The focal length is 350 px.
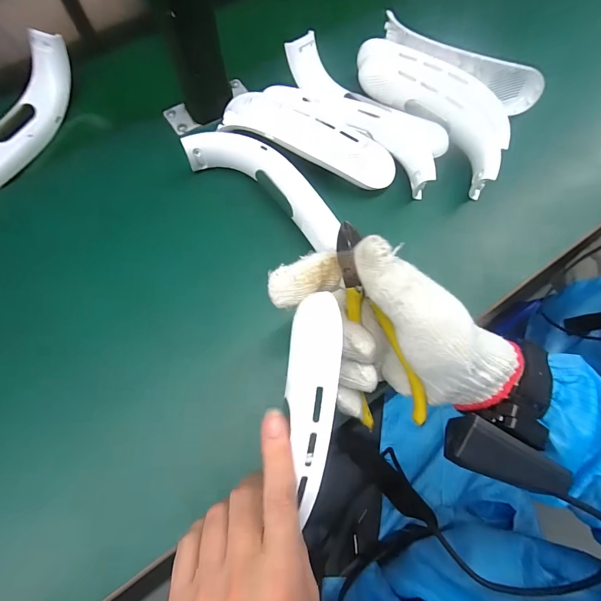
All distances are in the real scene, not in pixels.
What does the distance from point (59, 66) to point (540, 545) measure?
2.249ft

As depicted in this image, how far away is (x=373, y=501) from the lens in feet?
1.449

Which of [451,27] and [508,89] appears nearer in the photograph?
[508,89]

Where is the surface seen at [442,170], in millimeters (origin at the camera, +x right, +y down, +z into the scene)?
(152, -139, 369)

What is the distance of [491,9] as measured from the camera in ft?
2.140

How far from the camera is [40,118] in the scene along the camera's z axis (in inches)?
15.17

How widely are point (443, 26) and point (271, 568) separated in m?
0.873

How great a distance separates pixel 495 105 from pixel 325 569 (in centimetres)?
54.4

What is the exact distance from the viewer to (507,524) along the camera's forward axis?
0.404 meters

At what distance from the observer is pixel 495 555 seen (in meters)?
0.313

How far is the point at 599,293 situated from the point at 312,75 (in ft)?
2.014

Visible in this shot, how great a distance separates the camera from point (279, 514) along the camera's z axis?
0.625ft

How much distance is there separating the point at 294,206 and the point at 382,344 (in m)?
0.158

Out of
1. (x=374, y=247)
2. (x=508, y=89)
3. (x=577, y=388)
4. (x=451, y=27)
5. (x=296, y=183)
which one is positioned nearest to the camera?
(x=374, y=247)

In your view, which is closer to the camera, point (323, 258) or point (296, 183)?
point (323, 258)

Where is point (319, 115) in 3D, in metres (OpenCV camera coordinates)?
(0.019, -0.192, 0.360)

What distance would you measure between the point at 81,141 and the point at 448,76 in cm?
44.8

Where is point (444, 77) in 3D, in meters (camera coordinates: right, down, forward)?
(0.156, -0.241, 0.374)

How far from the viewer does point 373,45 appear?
384mm

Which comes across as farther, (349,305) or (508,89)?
(508,89)

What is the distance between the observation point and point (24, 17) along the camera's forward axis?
2.528 feet

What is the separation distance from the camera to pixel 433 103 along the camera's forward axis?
14.76 inches

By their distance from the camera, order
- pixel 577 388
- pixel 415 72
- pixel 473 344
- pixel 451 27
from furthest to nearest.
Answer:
pixel 451 27 → pixel 415 72 → pixel 577 388 → pixel 473 344
